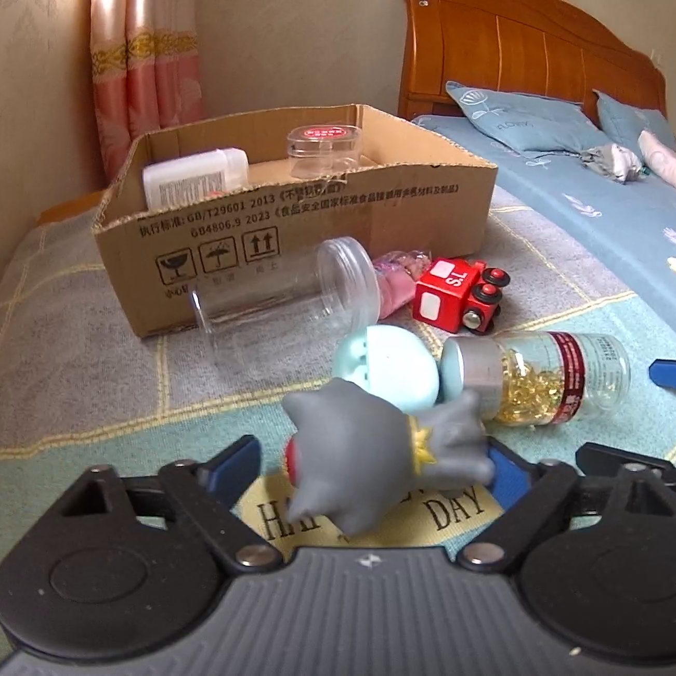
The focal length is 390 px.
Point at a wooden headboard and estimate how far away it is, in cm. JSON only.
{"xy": [548, 48], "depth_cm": 111.1}
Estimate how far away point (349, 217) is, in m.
0.215
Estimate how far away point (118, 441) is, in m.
0.160
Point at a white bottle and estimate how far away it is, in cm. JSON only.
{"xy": [181, 181], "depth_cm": 24.8}
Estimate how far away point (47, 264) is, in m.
0.250
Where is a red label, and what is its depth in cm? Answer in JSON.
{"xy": [569, 348], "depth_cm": 16.4}
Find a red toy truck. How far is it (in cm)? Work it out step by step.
Location: (456, 294)
Opposite edges: (419, 279), (498, 308)
Apparent span = √((498 − 419)² + (308 − 279)²) = 84 px
Physical span ≈ 5.0 cm
Depth = focal length × physical span ÷ apparent span = 390 × 5.0 ÷ 84 = 23.2 cm
